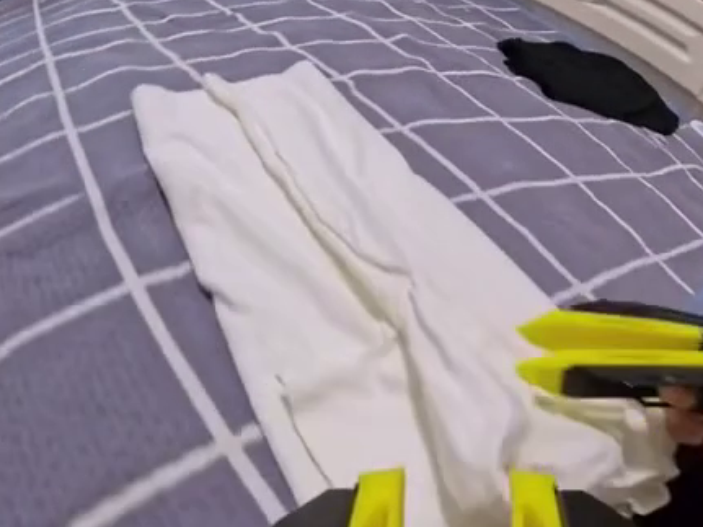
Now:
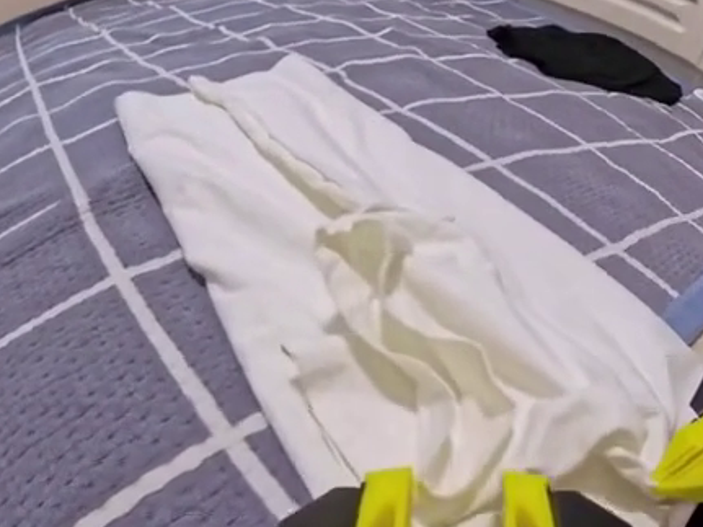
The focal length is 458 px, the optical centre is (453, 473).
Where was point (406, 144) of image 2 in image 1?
[402, 169]
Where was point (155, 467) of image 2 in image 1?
[166, 464]
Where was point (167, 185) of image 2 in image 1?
[179, 196]
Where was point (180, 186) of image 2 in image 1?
[191, 200]
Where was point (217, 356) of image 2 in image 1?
[221, 370]
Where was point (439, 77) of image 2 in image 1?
[443, 94]
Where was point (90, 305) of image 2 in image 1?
[106, 309]
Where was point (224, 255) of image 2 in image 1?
[230, 276]
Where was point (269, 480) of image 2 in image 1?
[265, 488]
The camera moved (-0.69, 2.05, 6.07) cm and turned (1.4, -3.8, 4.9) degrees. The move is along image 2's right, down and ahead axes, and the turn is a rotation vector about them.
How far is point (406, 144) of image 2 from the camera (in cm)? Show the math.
Match in image 1: (402, 169)
Lens distortion: too large to triangulate
Depth ≈ 44.8 cm
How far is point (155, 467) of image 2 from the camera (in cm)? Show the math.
Match in image 1: (166, 464)
Lens distortion: too large to triangulate
Depth ≈ 22.5 cm
